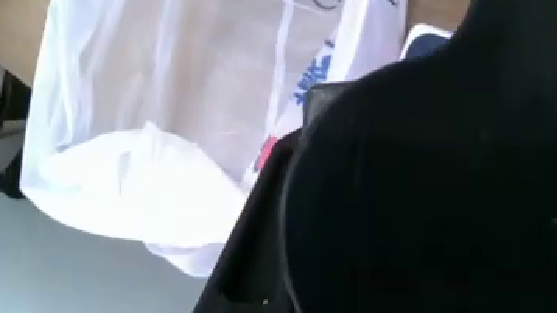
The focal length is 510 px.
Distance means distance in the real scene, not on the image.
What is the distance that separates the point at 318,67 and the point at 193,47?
0.332 ft

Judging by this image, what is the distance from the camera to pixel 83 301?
5.833ft

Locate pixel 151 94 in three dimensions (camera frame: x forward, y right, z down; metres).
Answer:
(0.416, -0.097, -0.048)

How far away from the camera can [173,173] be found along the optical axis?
1.081 ft

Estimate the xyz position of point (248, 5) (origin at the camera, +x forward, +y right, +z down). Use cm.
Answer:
(40.3, -2.1, -11.7)

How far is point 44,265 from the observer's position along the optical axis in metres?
1.948

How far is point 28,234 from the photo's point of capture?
204.0 cm

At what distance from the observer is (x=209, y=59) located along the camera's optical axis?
15.83 inches

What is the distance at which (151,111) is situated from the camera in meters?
0.413

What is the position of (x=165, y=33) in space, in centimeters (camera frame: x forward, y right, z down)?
(41.2, -8.5, -9.5)

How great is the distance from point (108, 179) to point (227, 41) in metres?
0.140

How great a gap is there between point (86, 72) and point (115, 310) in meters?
1.413

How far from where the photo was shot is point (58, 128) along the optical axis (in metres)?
0.412

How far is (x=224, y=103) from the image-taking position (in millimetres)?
405

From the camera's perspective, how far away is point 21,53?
62.8 cm

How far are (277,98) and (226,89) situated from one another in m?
0.045

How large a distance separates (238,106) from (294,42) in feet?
0.214
